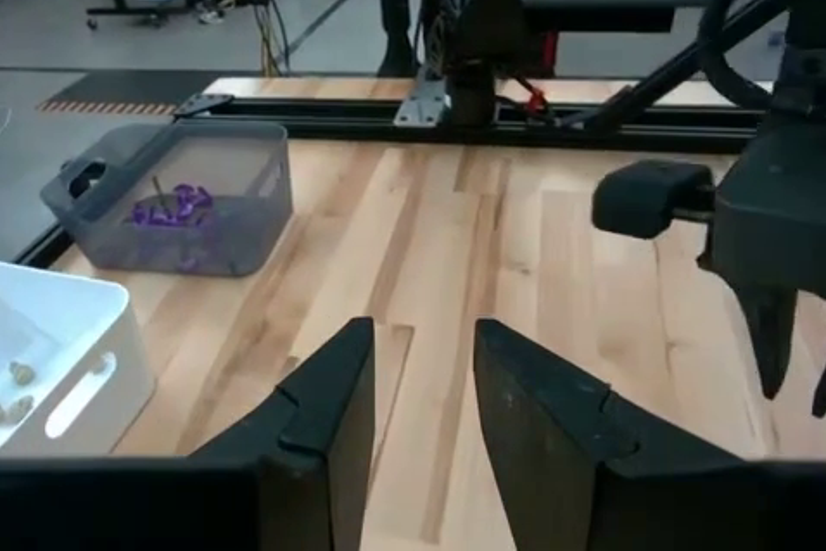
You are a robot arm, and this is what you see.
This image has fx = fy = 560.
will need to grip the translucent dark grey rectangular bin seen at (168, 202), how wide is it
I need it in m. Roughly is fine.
Best guess: 0.22 m.
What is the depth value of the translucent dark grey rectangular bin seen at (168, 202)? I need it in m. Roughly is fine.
Maybe 0.58 m.
